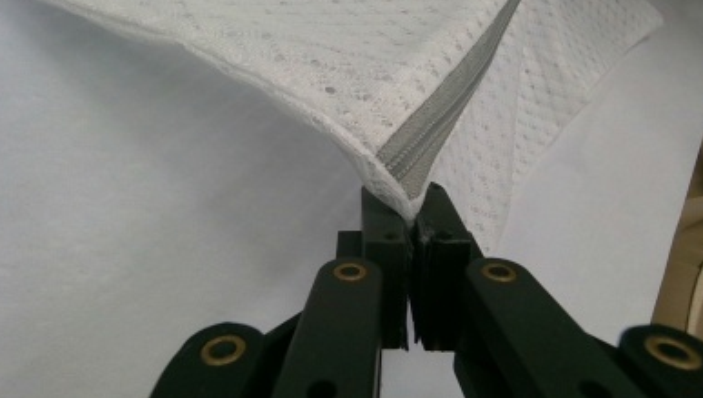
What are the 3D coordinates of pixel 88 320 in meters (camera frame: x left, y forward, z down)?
(0.067, 0.100, 0.031)

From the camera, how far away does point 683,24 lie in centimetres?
26.7

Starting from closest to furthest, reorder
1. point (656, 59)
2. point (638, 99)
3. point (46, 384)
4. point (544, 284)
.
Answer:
point (46, 384) < point (544, 284) < point (638, 99) < point (656, 59)

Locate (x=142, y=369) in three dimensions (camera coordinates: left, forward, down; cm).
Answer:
(5.4, 10.1, 4.4)

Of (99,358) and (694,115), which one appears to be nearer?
(99,358)

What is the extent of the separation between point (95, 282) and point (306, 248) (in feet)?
0.19

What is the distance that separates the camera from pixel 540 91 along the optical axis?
7.41 inches

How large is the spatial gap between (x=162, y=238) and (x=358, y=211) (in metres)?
0.06

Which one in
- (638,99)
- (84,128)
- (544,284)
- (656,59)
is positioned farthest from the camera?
(656,59)

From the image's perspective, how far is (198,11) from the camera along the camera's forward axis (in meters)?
0.12

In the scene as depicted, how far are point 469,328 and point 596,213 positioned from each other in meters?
0.14

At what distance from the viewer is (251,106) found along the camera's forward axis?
133 mm

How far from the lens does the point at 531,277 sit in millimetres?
71

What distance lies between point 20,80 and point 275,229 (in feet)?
0.27

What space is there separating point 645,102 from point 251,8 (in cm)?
21.9

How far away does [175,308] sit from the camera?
0.11m

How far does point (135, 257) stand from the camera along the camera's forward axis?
0.354 feet

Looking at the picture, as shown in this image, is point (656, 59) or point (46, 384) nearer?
point (46, 384)

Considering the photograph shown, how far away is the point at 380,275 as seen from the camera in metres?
0.07

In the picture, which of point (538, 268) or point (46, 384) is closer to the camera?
point (46, 384)

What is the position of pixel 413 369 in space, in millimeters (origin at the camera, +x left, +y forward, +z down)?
(-20, 125, 55)

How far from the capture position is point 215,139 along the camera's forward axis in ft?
0.41

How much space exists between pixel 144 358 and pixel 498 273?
0.09 m
